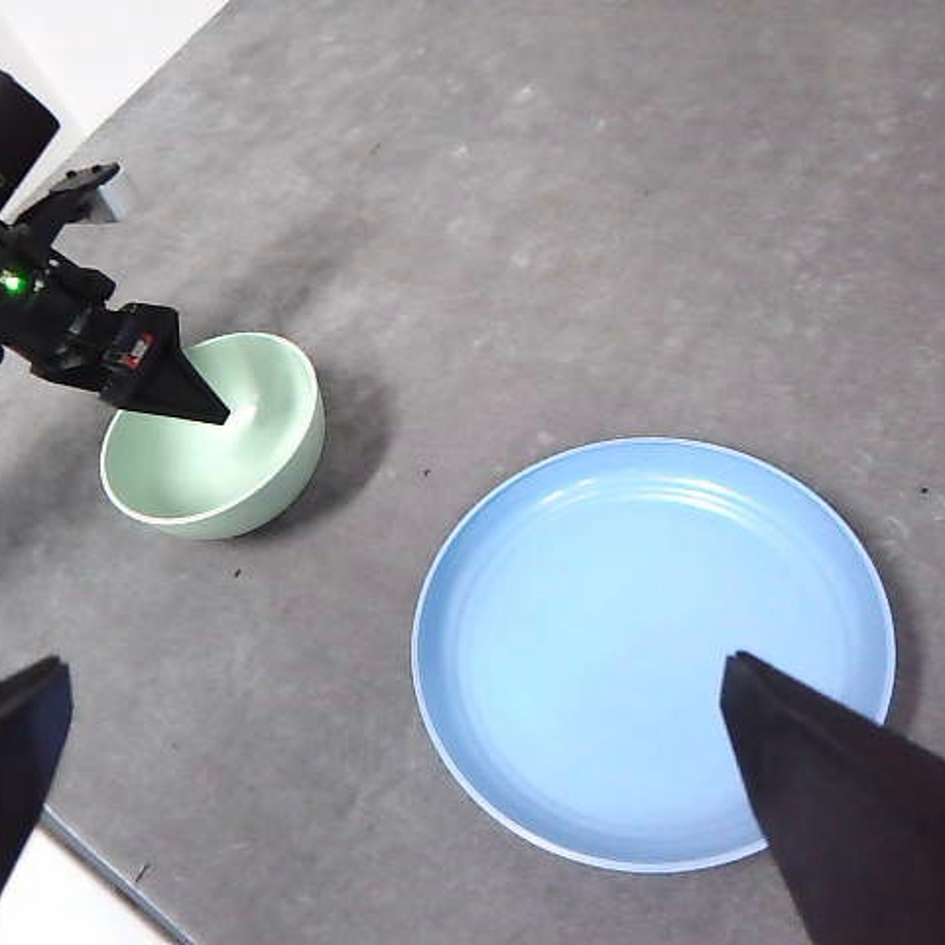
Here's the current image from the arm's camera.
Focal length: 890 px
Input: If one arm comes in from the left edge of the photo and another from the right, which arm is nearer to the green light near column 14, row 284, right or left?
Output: left
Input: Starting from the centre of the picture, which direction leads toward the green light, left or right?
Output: left
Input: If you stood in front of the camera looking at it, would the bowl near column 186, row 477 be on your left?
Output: no
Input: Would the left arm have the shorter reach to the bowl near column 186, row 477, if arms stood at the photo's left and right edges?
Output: yes
